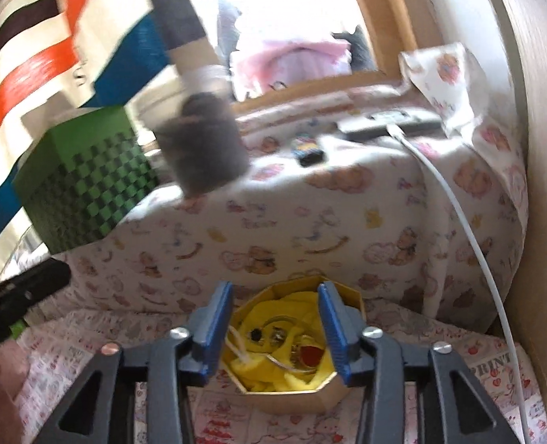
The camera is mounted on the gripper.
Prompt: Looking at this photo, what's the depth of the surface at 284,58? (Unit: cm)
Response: approx. 28.5 cm

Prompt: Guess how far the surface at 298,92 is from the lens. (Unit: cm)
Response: approx. 27.8 cm

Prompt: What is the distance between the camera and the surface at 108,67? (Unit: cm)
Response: approx. 19.2 cm

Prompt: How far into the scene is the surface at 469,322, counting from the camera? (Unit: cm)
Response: approx. 21.8 cm

